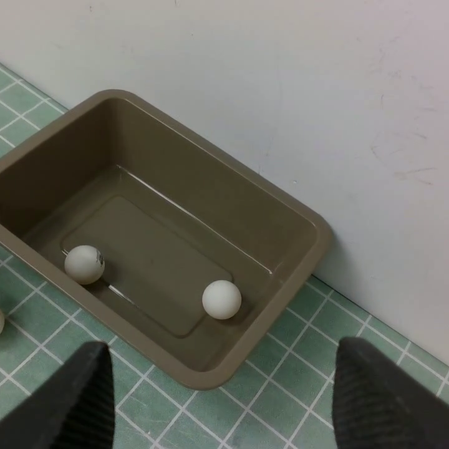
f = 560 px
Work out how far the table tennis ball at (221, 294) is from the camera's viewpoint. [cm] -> 56.6 cm
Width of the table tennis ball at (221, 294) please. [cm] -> 3.9 cm
